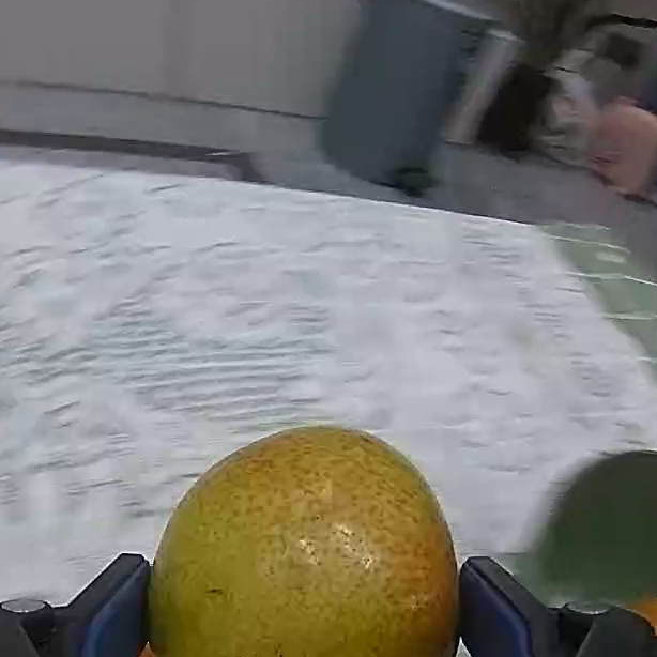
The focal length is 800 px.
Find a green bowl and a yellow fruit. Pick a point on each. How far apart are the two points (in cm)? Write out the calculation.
Green bowl: at (638, 524), depth: about 33.8 cm
Yellow fruit: at (305, 567), depth: about 12.5 cm
Offset in the image plane: about 15.3 cm
Depth offset = 33.8 - 12.5 = 21.3 cm
Distance = sqrt(offset in the image plane^2 + depth offset^2) = sqrt(15.3^2 + 21.3^2) = 26.2 cm
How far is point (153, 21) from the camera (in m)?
1.395
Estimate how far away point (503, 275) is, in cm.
57.0
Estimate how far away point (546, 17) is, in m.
1.754
